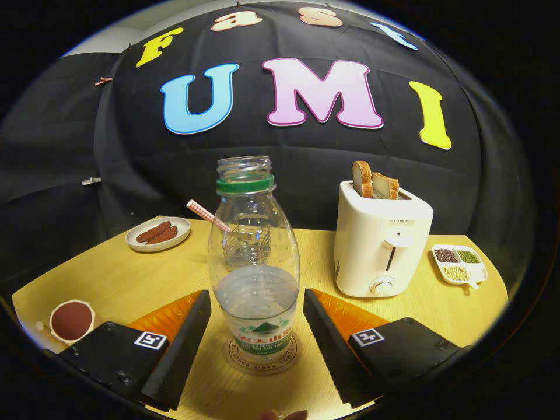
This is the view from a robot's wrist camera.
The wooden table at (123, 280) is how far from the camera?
Around 26.8 centimeters.
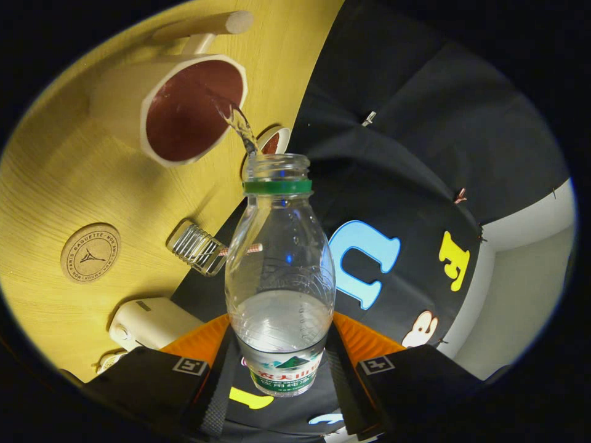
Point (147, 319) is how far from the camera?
Around 22.7 centimeters.
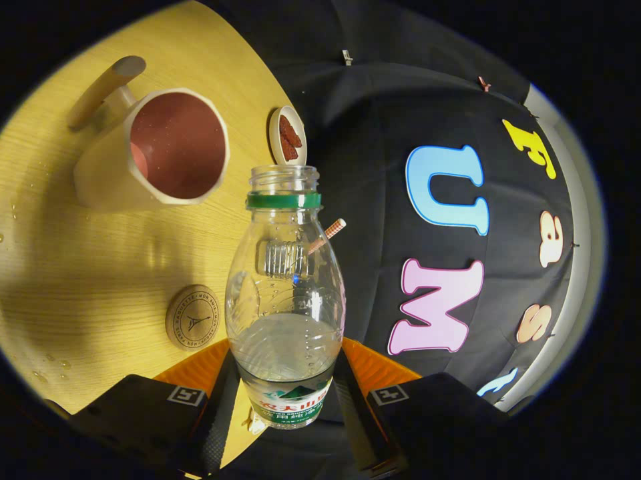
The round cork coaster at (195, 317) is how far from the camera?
Around 20.7 centimeters.
